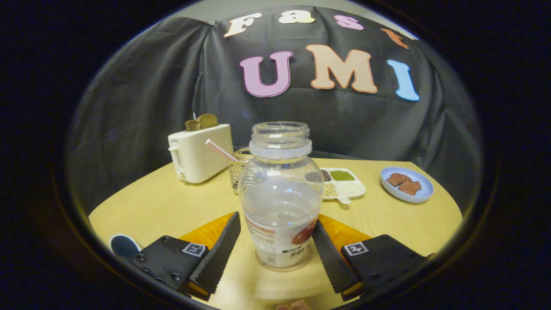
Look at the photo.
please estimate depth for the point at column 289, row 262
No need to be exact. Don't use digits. One hundred twenty-one millimetres.
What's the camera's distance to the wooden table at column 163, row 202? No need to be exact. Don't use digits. Two hundred sixty-one millimetres.
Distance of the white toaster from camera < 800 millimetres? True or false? True.
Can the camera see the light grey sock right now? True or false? False.
